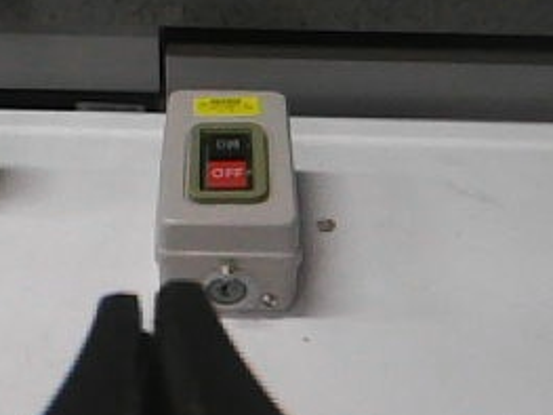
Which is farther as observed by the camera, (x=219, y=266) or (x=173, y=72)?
(x=173, y=72)

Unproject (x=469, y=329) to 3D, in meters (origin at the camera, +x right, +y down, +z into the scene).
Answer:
(0.077, 0.048, 0.446)

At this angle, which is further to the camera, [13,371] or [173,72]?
[173,72]

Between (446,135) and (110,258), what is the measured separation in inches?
7.70

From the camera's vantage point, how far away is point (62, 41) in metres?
0.541

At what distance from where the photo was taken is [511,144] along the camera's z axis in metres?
0.555

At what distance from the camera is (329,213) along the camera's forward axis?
50.2 cm

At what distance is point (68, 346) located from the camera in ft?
1.392

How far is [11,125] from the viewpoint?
0.547 meters

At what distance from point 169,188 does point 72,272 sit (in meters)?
0.067

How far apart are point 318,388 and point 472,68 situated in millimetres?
218

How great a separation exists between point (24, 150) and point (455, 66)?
0.230 meters

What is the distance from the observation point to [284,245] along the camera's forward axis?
1.378 feet

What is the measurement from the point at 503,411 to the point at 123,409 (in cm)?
34.5

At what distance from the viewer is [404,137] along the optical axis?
1.822 ft

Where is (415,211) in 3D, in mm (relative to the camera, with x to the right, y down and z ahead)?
(65, 1, 507)

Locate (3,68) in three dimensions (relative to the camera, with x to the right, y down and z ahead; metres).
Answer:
(-0.149, -0.075, 0.552)

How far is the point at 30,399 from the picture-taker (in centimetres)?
40.2

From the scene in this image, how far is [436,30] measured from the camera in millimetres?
527

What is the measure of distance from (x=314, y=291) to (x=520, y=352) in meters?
0.084
